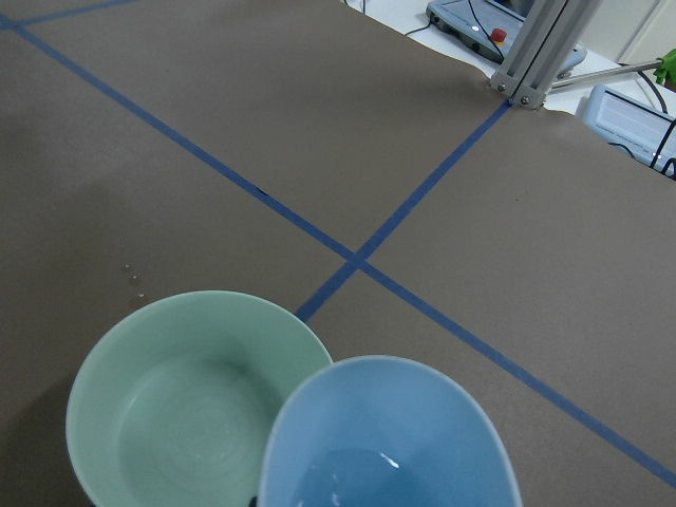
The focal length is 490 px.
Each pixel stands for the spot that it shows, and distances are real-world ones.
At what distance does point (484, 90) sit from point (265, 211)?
37.4 centimetres

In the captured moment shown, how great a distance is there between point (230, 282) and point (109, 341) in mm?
104

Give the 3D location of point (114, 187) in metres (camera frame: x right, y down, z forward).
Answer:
(-0.162, -0.046, 0.352)

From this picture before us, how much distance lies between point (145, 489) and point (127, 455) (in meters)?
0.018

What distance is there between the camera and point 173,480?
0.231 m

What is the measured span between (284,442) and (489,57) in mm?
940

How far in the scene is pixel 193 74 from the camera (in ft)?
1.559

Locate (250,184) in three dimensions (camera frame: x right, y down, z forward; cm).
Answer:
(-7.0, -5.4, 38.9)

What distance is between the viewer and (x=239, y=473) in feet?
0.786

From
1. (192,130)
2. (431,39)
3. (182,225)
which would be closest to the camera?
(182,225)

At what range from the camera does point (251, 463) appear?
0.244m

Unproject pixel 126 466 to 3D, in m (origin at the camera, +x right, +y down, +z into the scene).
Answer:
(-0.099, 0.101, 0.228)

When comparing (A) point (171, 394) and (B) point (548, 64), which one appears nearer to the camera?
(A) point (171, 394)

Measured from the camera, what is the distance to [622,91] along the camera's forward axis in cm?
97.0

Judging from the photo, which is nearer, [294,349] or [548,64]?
[294,349]

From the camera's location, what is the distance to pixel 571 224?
1.513 feet

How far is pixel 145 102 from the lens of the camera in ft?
1.398

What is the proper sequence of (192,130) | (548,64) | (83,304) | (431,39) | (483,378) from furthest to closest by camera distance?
(431,39) → (548,64) → (192,130) → (483,378) → (83,304)

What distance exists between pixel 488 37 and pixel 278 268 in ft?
2.666

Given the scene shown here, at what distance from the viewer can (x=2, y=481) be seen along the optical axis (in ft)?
0.714

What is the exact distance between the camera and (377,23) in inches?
26.32

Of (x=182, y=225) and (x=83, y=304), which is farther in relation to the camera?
(x=182, y=225)
